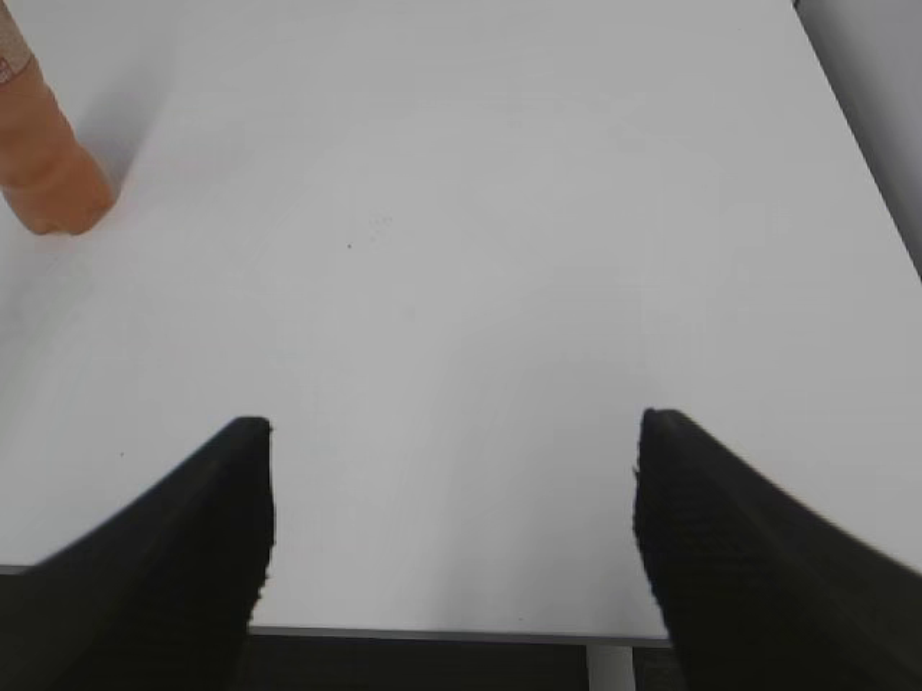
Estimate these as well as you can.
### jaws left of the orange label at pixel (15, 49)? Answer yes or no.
no

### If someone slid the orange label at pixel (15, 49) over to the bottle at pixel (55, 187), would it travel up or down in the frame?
down

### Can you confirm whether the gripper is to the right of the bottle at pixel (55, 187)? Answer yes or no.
yes

